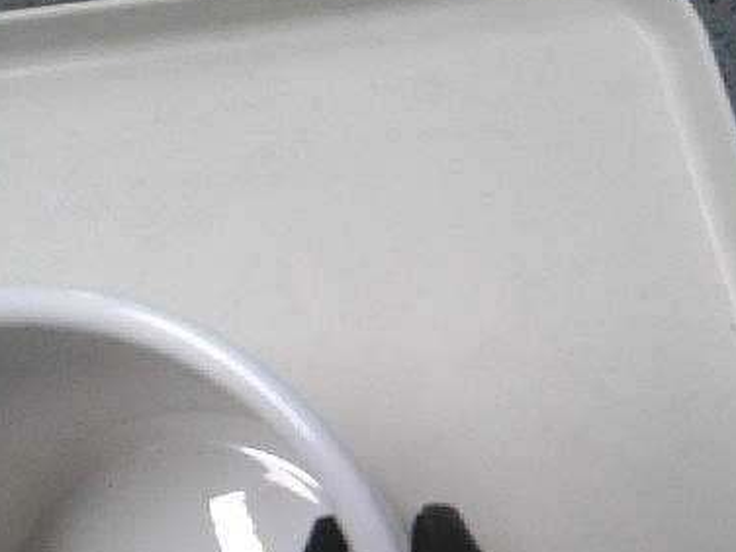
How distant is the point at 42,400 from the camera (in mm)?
156

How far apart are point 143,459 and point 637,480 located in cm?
11.0

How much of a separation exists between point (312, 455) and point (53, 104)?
0.152 metres

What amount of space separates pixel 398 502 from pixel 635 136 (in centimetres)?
11.0

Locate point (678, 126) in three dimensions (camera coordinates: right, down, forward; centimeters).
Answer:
(7.9, -3.8, 24.7)

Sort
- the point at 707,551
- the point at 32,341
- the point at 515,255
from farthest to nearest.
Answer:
the point at 515,255, the point at 707,551, the point at 32,341

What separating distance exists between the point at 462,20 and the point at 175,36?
7.4cm

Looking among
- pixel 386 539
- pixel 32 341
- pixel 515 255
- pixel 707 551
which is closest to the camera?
pixel 386 539

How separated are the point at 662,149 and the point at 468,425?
0.087 metres

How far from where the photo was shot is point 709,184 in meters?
0.240

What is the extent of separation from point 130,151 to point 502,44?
0.099 m

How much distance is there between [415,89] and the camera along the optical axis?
24.9 centimetres

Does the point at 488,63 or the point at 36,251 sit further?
the point at 488,63

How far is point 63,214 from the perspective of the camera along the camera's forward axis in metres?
0.232

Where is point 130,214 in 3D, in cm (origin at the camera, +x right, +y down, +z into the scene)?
(-5.7, -1.5, 23.3)

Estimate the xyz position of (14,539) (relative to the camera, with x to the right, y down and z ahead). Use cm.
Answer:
(-6.4, 4.8, 17.5)

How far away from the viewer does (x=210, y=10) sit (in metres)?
0.244

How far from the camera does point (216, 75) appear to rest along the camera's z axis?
0.809 ft

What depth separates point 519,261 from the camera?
0.234 metres

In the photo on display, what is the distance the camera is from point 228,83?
0.246 m

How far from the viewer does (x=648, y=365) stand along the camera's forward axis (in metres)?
0.226

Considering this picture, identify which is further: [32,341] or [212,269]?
[212,269]
